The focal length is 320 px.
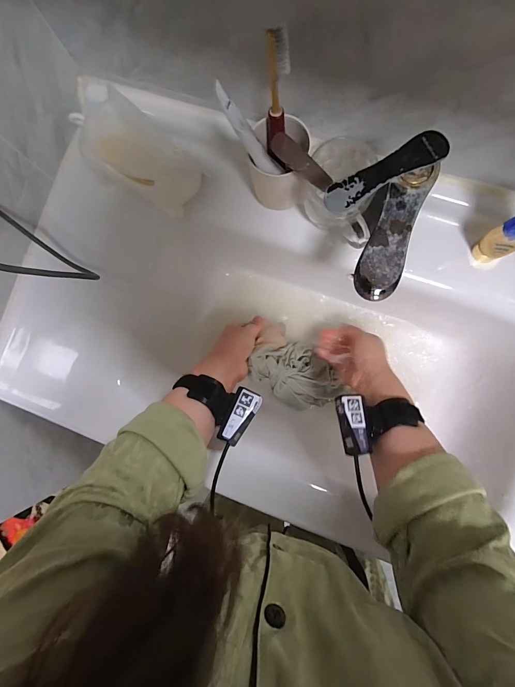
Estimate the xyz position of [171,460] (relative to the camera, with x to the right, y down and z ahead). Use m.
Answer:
(-0.089, 0.121, 0.331)

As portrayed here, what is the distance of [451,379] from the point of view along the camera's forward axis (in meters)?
0.528

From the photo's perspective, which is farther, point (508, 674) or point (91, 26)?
point (91, 26)

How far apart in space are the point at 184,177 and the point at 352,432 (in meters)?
0.389

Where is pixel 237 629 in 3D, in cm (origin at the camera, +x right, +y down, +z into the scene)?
(-1.3, 19.1, 21.2)

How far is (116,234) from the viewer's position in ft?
1.502

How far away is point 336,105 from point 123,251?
0.330 meters

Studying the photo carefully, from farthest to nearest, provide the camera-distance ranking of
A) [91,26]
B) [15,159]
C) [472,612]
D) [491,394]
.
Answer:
[491,394]
[15,159]
[91,26]
[472,612]

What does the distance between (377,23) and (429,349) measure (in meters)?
0.442

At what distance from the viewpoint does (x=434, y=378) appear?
0.545 metres

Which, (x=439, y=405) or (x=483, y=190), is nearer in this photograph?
(x=483, y=190)

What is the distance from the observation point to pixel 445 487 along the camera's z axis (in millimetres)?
309

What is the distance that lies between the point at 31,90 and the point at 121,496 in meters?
0.487

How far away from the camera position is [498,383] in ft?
1.567

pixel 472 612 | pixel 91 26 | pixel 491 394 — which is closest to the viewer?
pixel 472 612

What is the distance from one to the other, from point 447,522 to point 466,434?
0.248m

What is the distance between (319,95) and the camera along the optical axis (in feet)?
1.124

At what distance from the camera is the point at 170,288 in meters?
0.510

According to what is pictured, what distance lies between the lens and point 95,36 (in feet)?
1.195

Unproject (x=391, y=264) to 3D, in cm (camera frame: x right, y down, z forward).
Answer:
(12.3, -7.2, 29.2)

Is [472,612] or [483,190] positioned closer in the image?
[472,612]

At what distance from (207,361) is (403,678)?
0.323 metres

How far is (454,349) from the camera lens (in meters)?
0.535
